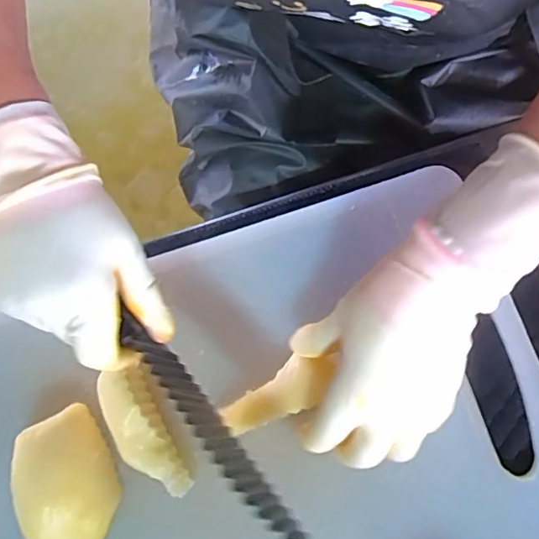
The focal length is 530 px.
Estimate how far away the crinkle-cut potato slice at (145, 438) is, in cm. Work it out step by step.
Edges: (118, 370), (172, 497)
True size ≈ 8.4 cm
Size in the image = √((172 − 118)² + (497 − 370)²) = 138 px
Distance from the camera = focal length × true size / size in the image = 530 × 8.4 / 138 = 32.3 cm
